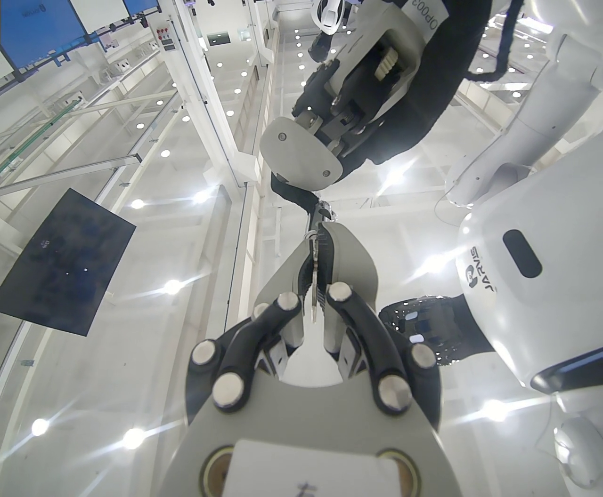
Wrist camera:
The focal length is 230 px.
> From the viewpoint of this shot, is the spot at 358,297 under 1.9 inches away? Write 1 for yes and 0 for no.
0
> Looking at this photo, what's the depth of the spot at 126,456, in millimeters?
3005 millimeters, roughly.
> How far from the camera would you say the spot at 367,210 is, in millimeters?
Looks like 4503 millimeters.
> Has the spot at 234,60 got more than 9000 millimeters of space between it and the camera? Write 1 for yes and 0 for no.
0
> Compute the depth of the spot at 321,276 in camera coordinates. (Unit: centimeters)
Estimated at 11.4 centimeters.
